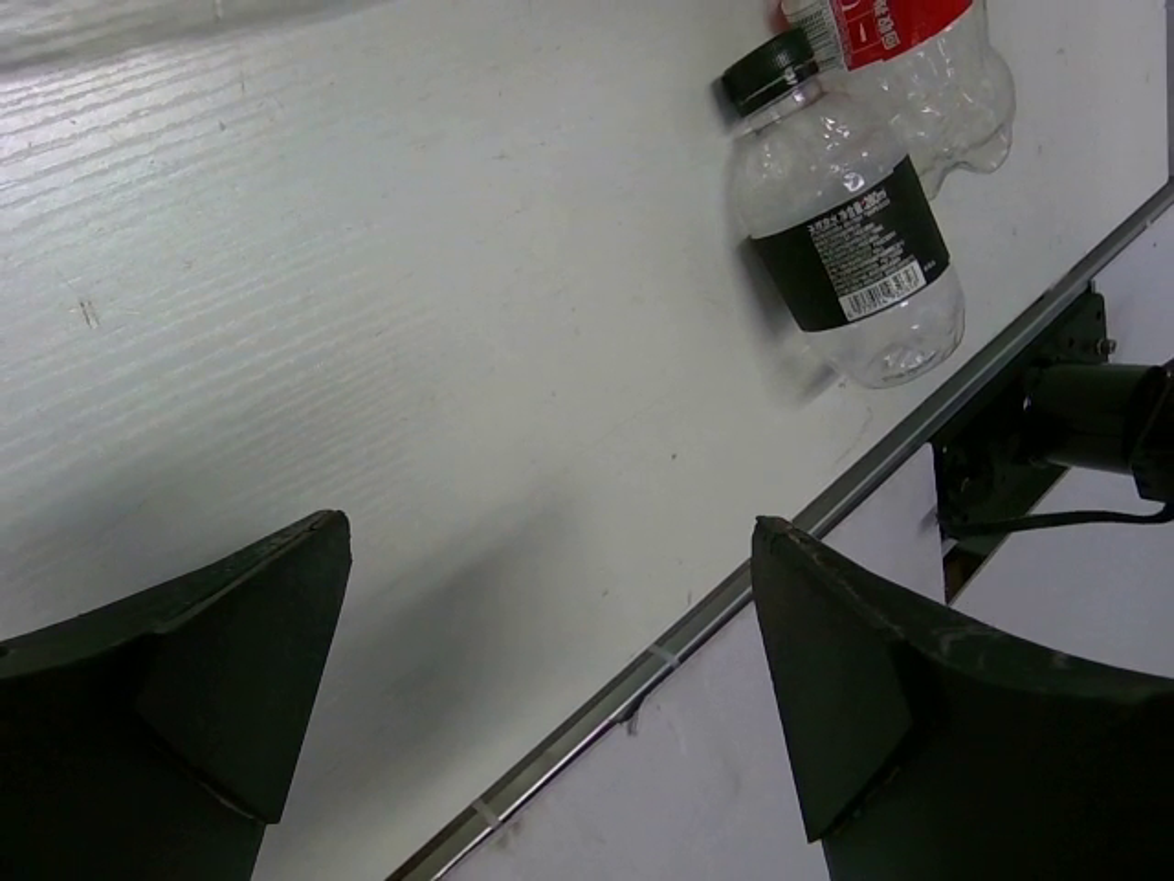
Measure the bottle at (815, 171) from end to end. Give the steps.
Real span ≈ 13.5 cm
Opposite edges: (756, 51), (918, 376)
Span in the image = √((918 - 756)² + (376 - 51)²) = 363 px
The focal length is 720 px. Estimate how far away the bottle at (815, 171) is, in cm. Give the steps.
Depth = focal length · real span / span in the image = 720 · 13.5 / 363 = 26.8 cm
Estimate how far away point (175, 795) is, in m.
0.087
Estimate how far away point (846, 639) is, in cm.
9.7
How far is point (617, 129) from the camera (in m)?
0.250
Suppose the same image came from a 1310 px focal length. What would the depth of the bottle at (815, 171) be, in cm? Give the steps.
Depth = focal length · real span / span in the image = 1310 · 13.5 / 363 = 48.7 cm
